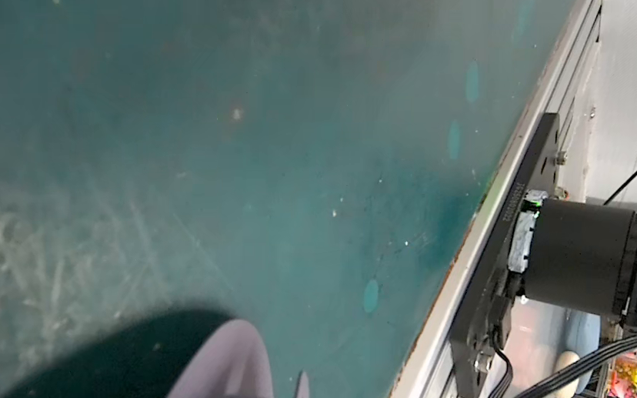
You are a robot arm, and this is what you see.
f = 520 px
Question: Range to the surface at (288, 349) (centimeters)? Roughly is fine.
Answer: It's roughly 15 centimeters from the lens.

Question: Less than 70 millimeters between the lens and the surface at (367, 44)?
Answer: No.

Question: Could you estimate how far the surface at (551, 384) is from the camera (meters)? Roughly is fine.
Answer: Depth: 0.32 meters.

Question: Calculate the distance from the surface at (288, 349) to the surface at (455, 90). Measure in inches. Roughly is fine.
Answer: Approximately 5 inches.

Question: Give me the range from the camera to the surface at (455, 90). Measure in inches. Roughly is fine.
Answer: About 9 inches from the camera.

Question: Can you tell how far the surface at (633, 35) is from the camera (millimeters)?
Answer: 544 millimeters.

